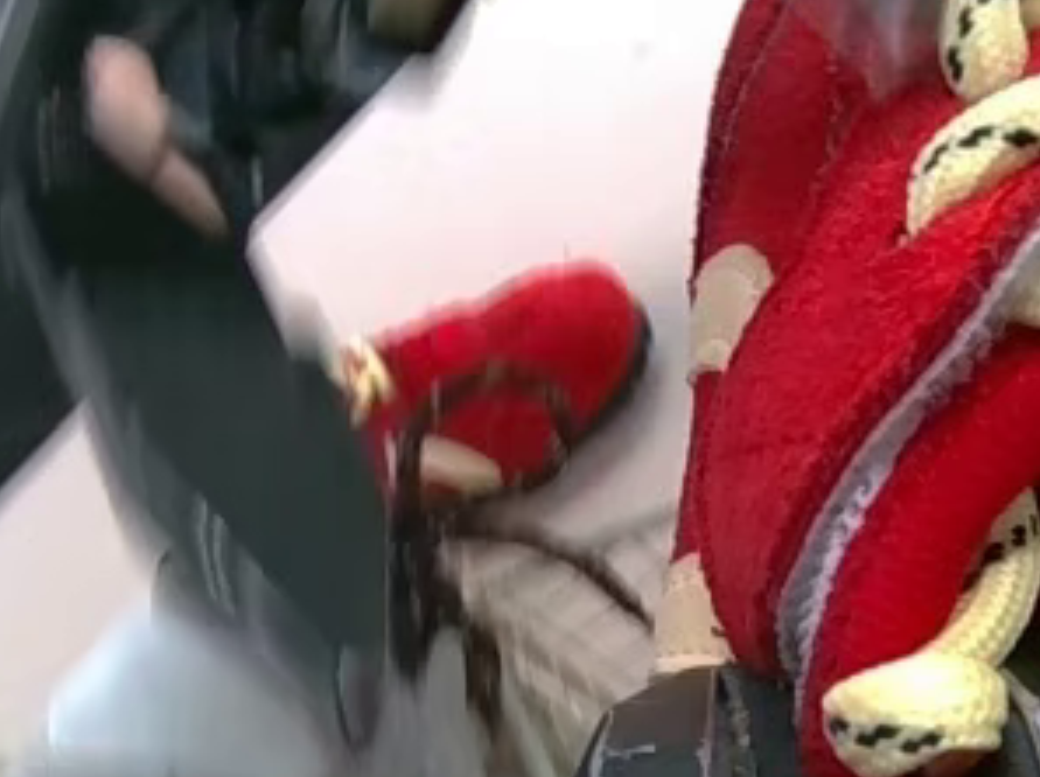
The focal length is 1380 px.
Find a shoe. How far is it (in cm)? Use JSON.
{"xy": [565, 327], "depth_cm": 42.2}
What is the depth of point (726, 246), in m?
0.11
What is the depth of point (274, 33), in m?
0.15
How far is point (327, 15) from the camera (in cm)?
15.0
